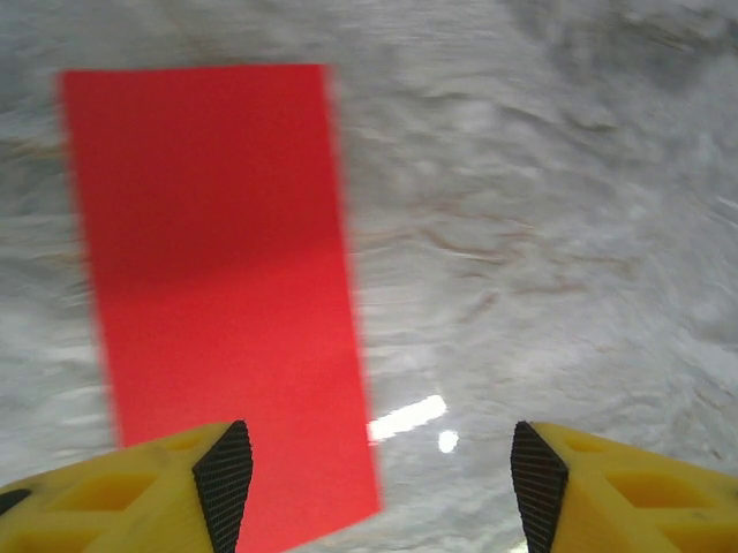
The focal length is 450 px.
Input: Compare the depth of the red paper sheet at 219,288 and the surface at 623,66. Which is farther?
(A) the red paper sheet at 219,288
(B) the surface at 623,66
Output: (B) the surface at 623,66
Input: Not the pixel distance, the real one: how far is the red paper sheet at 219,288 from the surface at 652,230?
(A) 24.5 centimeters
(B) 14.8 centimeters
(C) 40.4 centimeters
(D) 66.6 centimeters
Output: (A) 24.5 centimeters
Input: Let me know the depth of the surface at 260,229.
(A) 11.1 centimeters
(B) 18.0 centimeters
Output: (B) 18.0 centimeters
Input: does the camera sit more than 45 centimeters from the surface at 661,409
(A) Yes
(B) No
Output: (B) No
